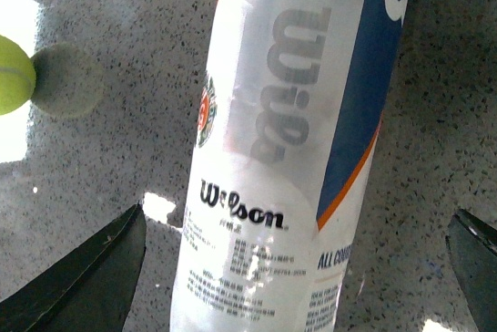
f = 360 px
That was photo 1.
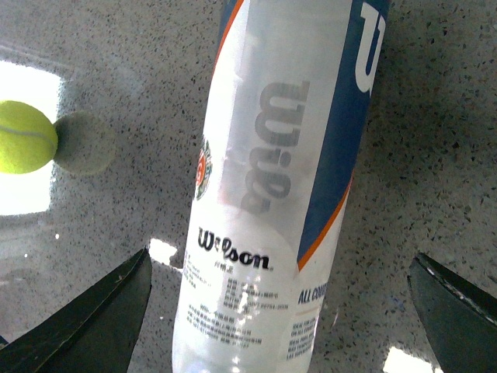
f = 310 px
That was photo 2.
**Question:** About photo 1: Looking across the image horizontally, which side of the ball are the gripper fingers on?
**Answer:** right

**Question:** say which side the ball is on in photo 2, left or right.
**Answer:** left

